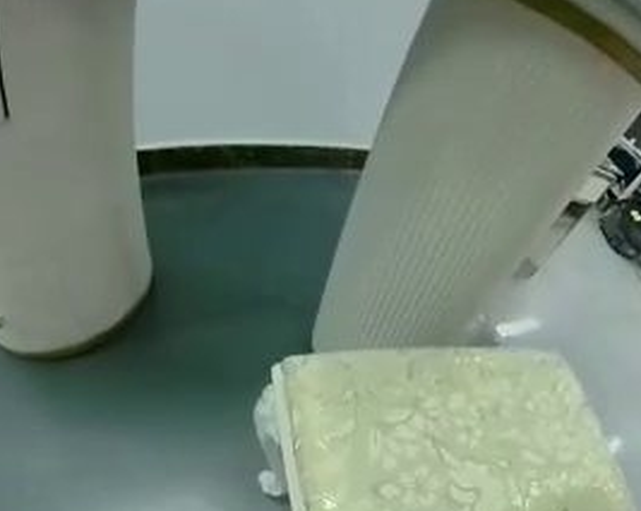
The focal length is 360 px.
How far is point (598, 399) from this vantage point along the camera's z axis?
3.884 ft

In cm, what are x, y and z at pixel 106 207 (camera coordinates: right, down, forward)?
(-35.9, -9.7, 63.0)

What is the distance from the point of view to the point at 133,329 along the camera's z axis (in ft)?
2.482

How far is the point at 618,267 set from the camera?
2.195 metres

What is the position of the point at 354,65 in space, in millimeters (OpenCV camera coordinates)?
(71, -519, 1017)

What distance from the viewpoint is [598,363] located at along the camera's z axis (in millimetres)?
1352

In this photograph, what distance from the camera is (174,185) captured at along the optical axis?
116.0 centimetres

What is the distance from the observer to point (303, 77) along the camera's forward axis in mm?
1088

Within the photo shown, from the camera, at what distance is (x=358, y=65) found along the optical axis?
101.1cm

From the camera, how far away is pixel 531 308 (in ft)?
4.994

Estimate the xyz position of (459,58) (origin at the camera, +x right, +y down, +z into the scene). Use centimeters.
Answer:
(12.8, -20.9, 36.0)

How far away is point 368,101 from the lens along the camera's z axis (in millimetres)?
1059
